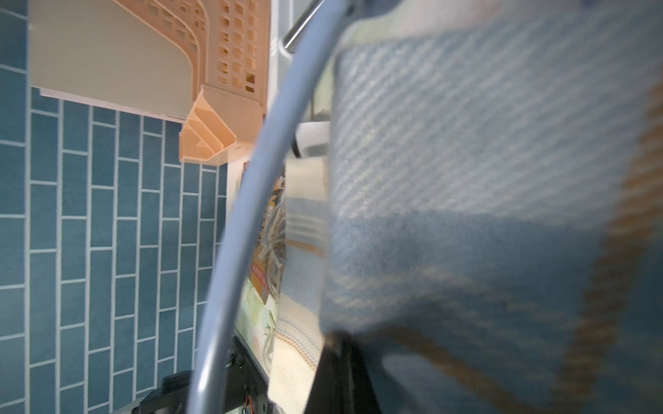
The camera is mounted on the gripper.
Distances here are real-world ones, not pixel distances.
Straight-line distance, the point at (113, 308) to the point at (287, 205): 58 cm.
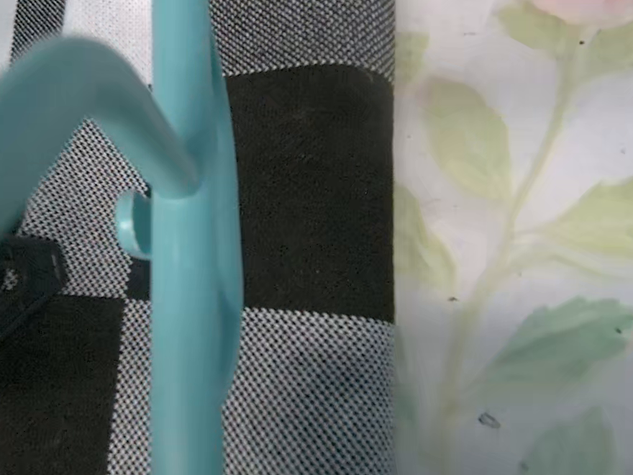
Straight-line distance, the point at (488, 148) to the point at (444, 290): 5 cm.
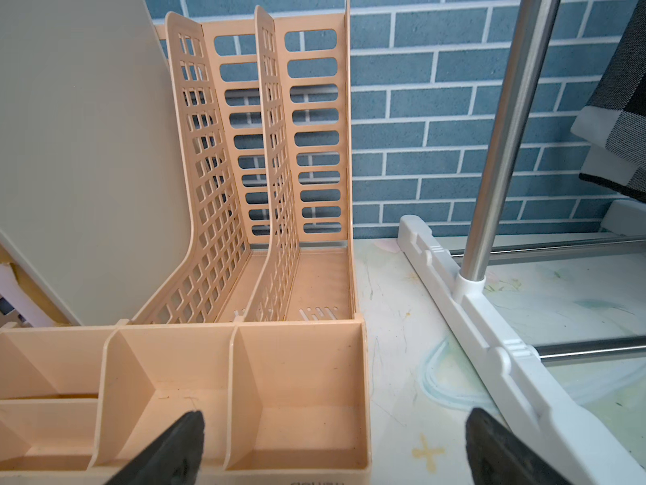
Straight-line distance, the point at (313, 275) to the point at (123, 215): 22 cm.
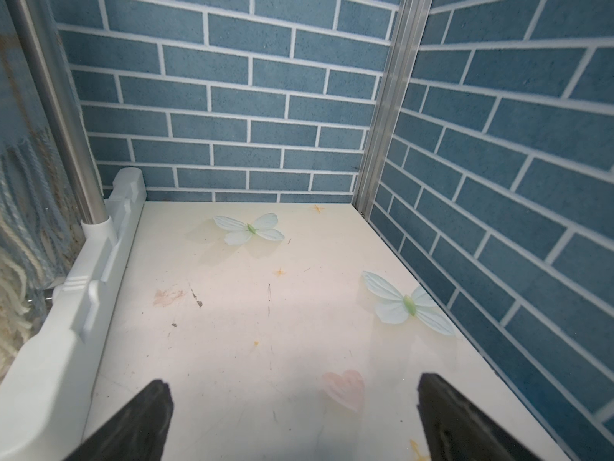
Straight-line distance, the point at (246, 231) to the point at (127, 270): 17 cm.
